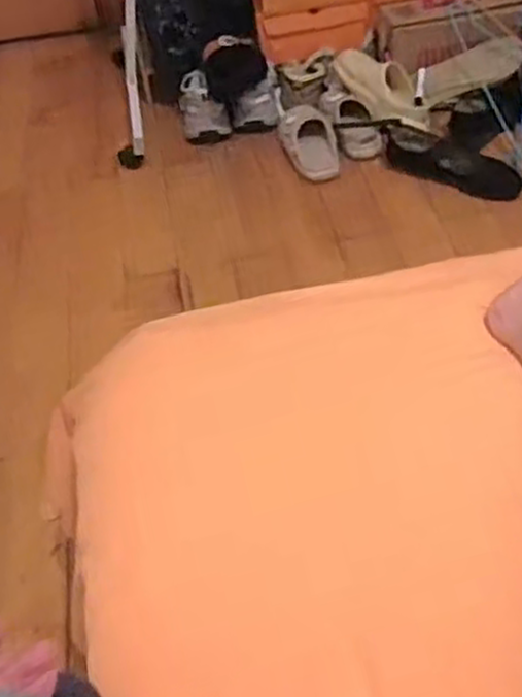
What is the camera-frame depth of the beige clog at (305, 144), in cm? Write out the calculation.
Edge pixels: (309, 105), (309, 182)
Actual size parallel to the image plane ≈ 14.5 cm
Size in the image = 182 − 105 = 77 px
Focal length ≈ 790 px
Distance = focal length × actual size / size in the image = 790 × 14.5 / 77 = 148.8 cm
